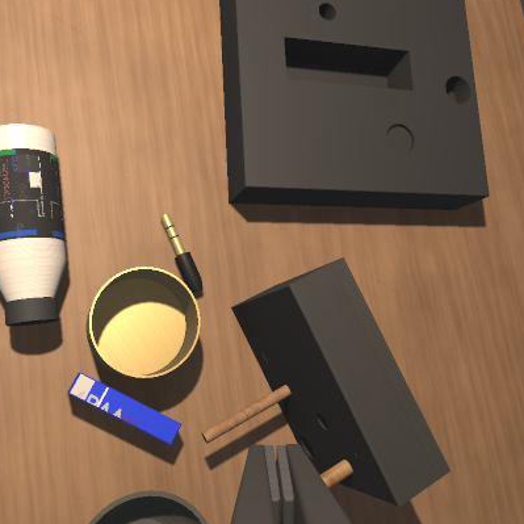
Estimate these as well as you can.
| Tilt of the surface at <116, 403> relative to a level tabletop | 0° |
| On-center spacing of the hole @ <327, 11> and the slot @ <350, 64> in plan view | 4.2 cm |
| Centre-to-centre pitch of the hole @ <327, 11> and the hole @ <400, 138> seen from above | 10.5 cm |
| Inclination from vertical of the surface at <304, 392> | 0° |
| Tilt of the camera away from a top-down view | 21° |
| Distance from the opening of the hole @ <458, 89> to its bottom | 1.8 cm |
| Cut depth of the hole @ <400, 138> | 0.3 cm |
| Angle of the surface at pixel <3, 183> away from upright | 65° |
